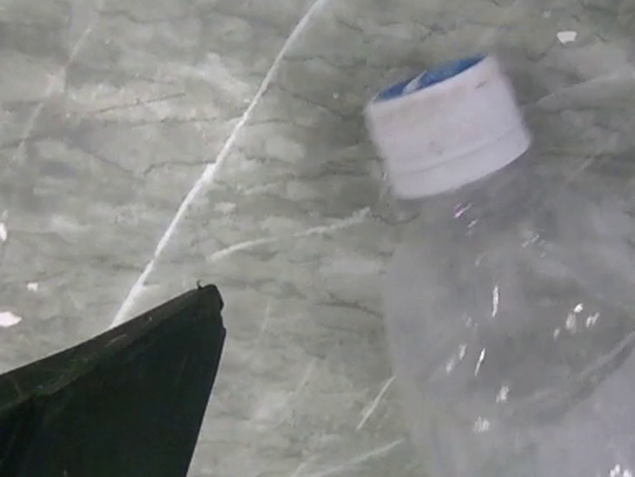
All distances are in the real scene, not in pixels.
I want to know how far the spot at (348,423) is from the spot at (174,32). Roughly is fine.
roughly 12 cm
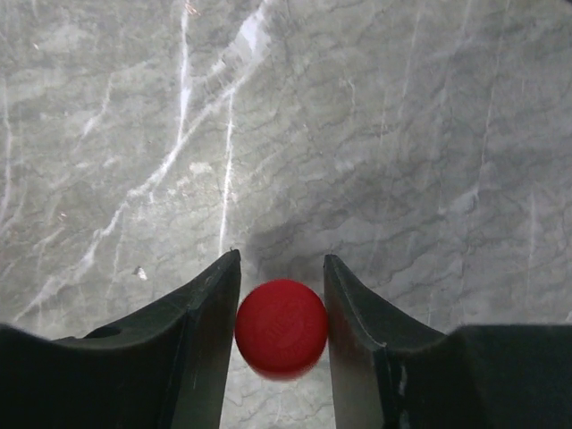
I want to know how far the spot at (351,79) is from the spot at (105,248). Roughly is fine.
roughly 13 cm
